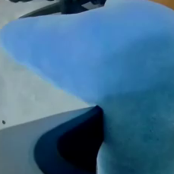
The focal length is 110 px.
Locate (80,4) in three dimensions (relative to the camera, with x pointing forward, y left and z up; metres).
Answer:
(0.733, 0.100, 0.560)

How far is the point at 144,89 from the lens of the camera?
6.6cm

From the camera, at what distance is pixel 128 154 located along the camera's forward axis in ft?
0.268

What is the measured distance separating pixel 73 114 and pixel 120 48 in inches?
1.90

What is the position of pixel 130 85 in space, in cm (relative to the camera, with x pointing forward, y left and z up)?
(6.8, -2.6, 0.0)

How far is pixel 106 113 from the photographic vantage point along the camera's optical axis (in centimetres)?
7.9

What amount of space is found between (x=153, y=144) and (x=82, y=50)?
83mm

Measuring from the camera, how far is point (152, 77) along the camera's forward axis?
0.208 ft

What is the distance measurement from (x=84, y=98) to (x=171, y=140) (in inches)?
2.70

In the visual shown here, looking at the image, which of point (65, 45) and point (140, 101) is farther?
point (65, 45)

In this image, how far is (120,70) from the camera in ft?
0.231

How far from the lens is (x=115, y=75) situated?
0.072 meters

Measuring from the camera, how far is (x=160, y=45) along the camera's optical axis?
0.198 ft

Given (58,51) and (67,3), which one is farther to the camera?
(67,3)

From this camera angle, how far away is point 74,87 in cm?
9.1

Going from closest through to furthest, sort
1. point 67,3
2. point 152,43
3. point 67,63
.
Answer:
point 152,43 < point 67,63 < point 67,3

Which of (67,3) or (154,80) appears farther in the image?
(67,3)

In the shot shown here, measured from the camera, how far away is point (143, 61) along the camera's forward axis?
2.55 inches

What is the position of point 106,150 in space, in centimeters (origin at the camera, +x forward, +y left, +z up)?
(9.2, -1.1, -5.0)

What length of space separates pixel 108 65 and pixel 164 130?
0.058m

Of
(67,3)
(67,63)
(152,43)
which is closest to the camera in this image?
(152,43)

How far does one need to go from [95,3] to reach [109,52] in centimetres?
97.8

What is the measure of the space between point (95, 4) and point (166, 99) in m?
1.015
